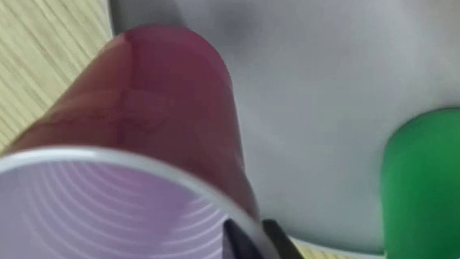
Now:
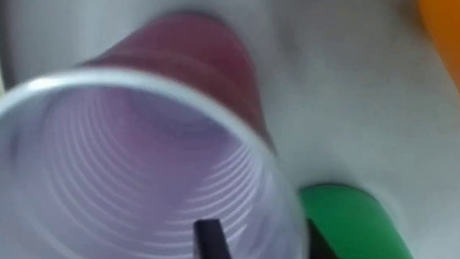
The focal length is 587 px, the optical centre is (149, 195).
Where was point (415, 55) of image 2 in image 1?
out of view
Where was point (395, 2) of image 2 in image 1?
out of view
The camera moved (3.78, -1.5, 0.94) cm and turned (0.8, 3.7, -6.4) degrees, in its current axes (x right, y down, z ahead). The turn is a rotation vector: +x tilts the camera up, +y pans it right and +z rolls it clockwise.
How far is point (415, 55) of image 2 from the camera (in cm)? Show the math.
Same point in image 1: out of view, so can't triangulate
Depth by eye ≈ 22.5 cm
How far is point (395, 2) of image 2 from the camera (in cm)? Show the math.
Same point in image 1: out of view, so can't triangulate
Depth by eye ≈ 21.6 cm
